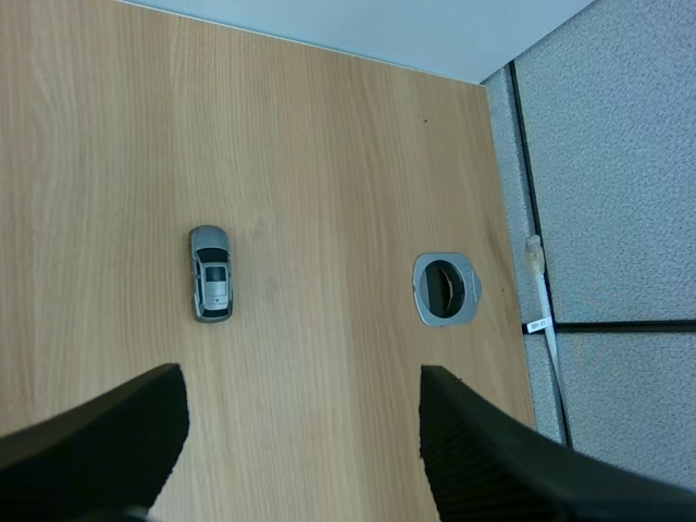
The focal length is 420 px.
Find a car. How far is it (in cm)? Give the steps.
Position in the image: (211, 272)
Edge pixels: (209, 225), (213, 322)
Span in the image = √((213 - 209)² + (322 - 225)²) = 97 px
Actual span ≈ 6.9 cm
Depth = focal length × actual span / span in the image = 420 × 6.9 / 97 = 29.9 cm
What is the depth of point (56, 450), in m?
0.07
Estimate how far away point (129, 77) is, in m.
0.30
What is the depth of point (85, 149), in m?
0.28
